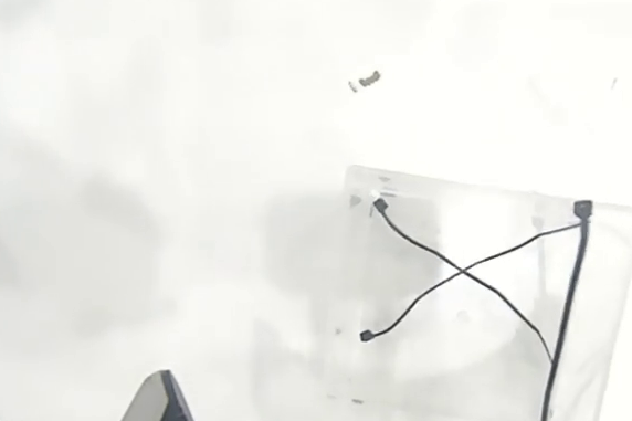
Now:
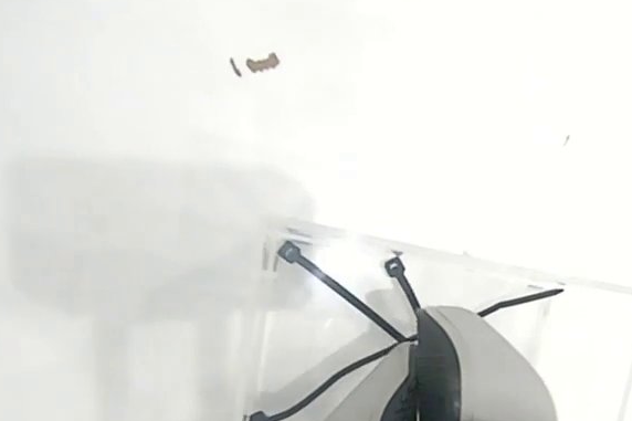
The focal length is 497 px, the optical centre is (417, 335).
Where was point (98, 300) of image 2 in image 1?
[263, 254]
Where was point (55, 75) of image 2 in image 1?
[233, 110]
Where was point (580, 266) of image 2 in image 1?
[623, 198]
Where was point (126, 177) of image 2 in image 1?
[275, 169]
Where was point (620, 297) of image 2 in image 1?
out of view
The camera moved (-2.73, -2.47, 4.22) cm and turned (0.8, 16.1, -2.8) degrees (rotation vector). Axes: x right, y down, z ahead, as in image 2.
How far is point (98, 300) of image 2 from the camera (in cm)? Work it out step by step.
In image 1: (263, 254)
Lens distortion: small
With the camera's turn undone = (263, 254) rotated by (-0.8, -16.1, 2.8) degrees = (96, 238)
Parallax in y = 238 - 300 = -62 px
Pixels from centre = 238 - 335 = -97 px
Depth = (focal length * move down - pixels from centre * move ahead) / parallax = (497 * (-2.47) - (-97) * 4.22) / (-62) = (-1227.59 - (-409.34)) / (-62) = -818.25 / (-62) = 13.2 cm
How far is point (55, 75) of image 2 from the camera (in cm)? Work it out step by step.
In image 1: (233, 110)
Lens distortion: small
With the camera's turn undone = (233, 110) rotated by (-0.8, -16.1, 2.8) degrees = (66, 69)
Parallax in x = 66 - 55 = 11 px
Pixels from centre = 66 - 417 = -351 px
Depth = (focal length * move right - pixels from centre * move ahead) / parallax = (497 * (-2.73) - (-351) * 4.22) / 11 = (-1356.81 - (-1481.22)) / 11 = 124.41 / 11 = 11.3 cm
